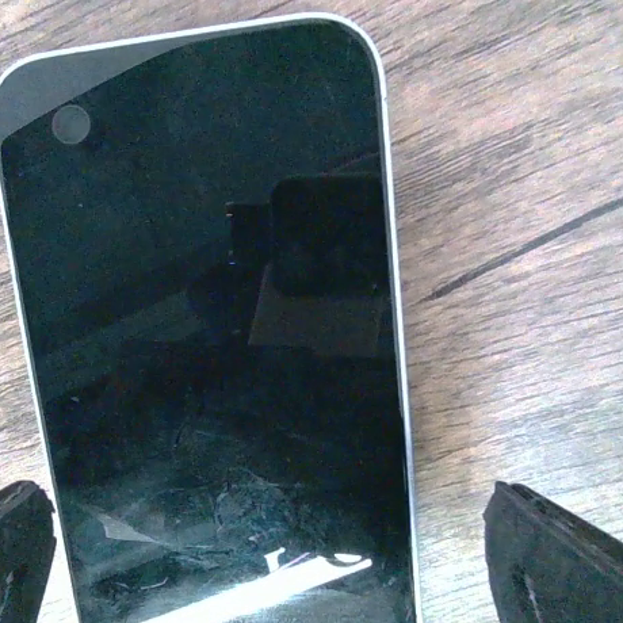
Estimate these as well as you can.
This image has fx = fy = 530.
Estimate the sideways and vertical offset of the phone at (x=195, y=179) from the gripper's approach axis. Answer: Left 0.013 metres / up 0.055 metres.
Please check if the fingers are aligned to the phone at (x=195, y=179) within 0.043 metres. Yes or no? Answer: No.
